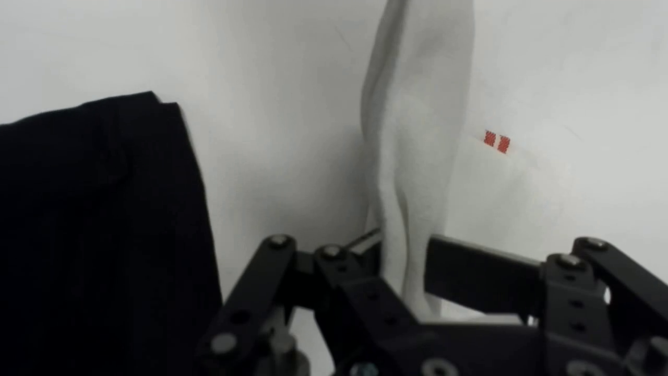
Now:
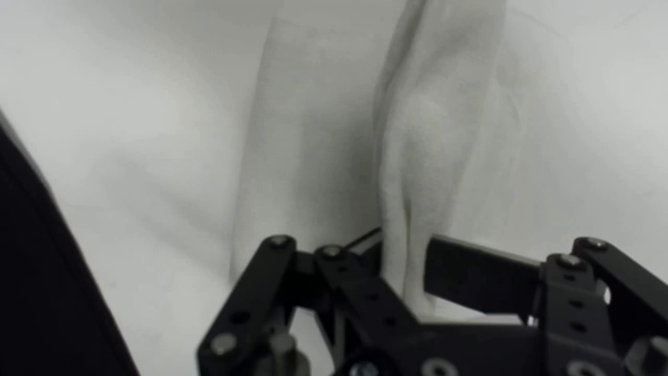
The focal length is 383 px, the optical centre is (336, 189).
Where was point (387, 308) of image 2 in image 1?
on the gripper
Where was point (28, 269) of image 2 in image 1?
[178, 249]
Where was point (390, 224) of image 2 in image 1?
moved
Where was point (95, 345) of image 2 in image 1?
[208, 319]
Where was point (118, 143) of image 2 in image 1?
[271, 165]
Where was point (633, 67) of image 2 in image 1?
[635, 184]
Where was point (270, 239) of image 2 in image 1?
on the gripper
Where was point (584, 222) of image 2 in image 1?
hidden
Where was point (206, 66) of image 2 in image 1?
[352, 122]
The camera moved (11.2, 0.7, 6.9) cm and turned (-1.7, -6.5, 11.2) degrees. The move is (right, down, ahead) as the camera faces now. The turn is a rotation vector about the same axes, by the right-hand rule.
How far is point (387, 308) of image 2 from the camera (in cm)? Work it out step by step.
Same point in image 1: it moves with the camera, so can't triangulate
Estimated depth ≈ 9.1 cm
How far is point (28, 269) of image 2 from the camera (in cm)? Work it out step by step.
Same point in image 1: (178, 249)
Lens distortion: small
Without the rotation = (178, 249) rotated by (1.7, 6.5, -11.2) degrees = (240, 260)
Disparity in x = 240 − 28 = 212 px
Pixels from centre = 240 − 336 = -96 px
Depth = (focal length × move right − pixels from centre × move ahead) ÷ disparity = (383 × 11.2 − (-96) × 6.9) ÷ 212 = (4289.6 − (-662.4)) ÷ 212 = 4952 ÷ 212 = 23.4 cm
